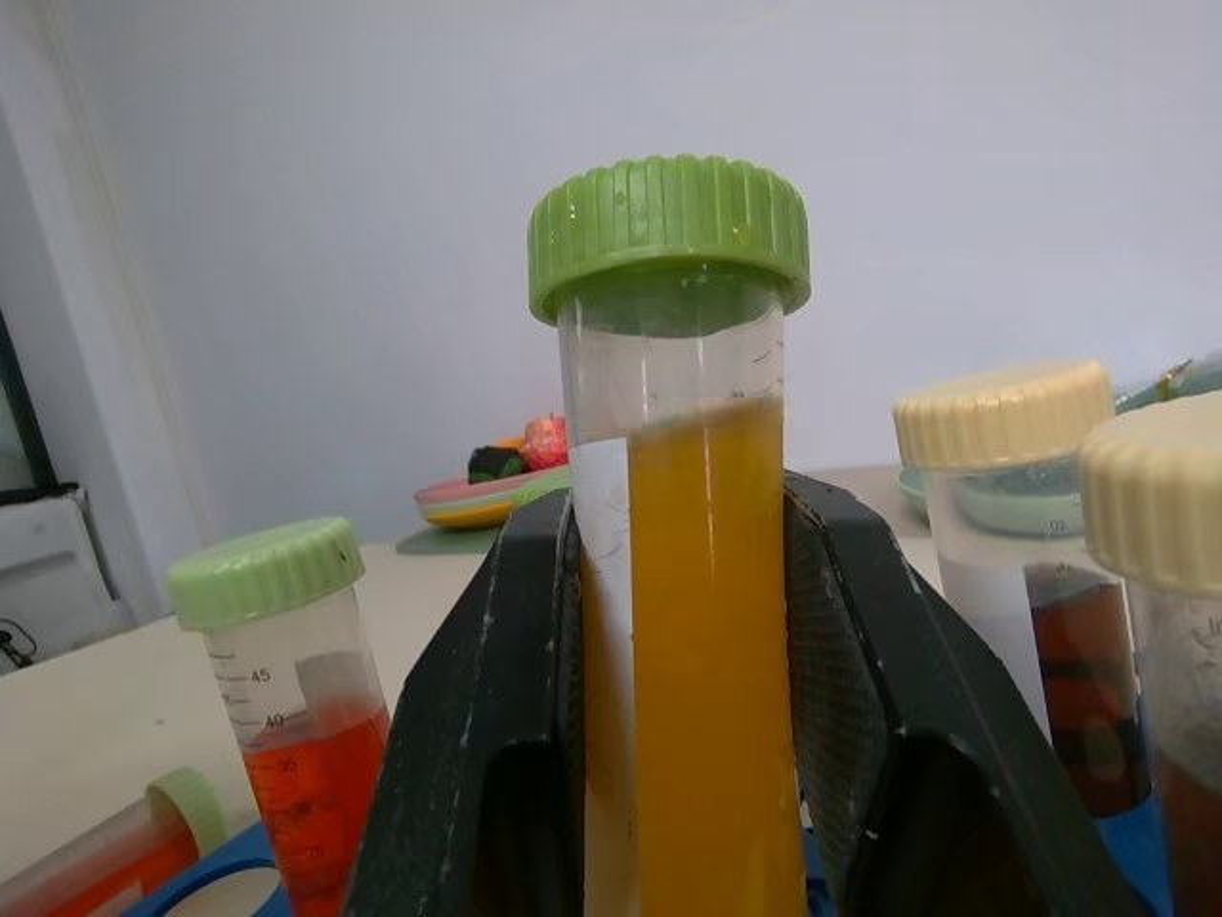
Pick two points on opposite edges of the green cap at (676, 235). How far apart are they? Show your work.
Real size ≈ 3.0 cm
Endpoints: (527, 244), (807, 229)
Apparent size = sqrt((807 - 527)^2 + (244 - 229)^2) = 280 px
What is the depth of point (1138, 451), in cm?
7.1
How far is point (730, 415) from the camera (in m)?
0.076
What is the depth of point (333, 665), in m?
0.145
